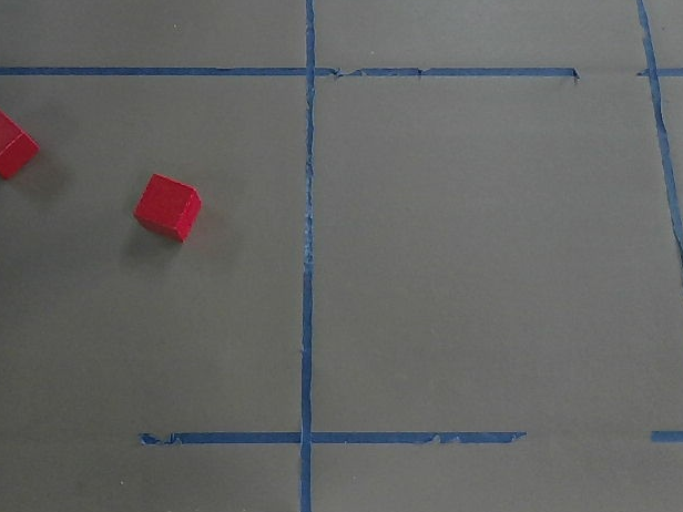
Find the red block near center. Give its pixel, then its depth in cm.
(167, 206), 78.8 cm
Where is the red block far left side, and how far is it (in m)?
(8, 149), 0.807 m
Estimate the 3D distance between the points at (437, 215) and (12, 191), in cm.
46.4
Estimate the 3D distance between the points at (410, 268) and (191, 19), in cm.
39.4
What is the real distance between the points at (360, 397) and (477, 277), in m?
0.174
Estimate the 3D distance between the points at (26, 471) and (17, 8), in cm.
52.2
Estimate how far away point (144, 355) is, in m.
0.787
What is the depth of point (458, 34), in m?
0.917
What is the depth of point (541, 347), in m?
0.790
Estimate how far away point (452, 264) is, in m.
0.820
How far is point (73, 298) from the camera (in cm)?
80.1
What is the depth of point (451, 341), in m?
0.793
